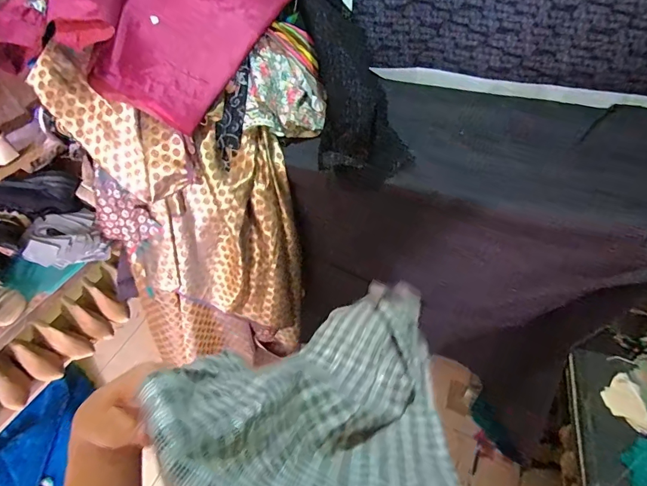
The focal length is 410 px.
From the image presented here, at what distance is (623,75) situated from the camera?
110.6 cm

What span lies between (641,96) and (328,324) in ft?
3.49

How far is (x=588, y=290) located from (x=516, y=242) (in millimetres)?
156

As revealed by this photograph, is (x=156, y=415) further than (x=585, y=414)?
No

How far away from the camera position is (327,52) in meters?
0.87

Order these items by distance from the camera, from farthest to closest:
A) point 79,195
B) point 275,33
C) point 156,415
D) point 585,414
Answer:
point 79,195, point 275,33, point 585,414, point 156,415

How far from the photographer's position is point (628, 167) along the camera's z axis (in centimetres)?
84.8

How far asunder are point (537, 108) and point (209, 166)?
75.5 cm

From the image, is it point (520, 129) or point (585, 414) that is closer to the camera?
point (585, 414)

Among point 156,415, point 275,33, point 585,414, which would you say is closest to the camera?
point 156,415

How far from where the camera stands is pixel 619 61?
1087 millimetres

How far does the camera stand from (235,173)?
83.2cm

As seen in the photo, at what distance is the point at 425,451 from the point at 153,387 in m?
0.39

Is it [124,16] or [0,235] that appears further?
[0,235]

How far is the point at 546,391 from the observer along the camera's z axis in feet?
3.05

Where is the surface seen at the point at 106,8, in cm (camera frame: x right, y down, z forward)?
(-41.9, -45.2, 74.4)

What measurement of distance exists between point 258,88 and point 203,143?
6.41 inches

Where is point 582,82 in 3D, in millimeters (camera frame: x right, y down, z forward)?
(706, -442, 1143)

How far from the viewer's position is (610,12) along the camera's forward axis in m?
1.02

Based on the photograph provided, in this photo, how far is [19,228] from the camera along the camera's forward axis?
0.99m

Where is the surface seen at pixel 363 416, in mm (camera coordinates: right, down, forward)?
(49, 217, 532)

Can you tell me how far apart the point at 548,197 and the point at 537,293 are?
0.21 m

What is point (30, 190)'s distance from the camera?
0.98m
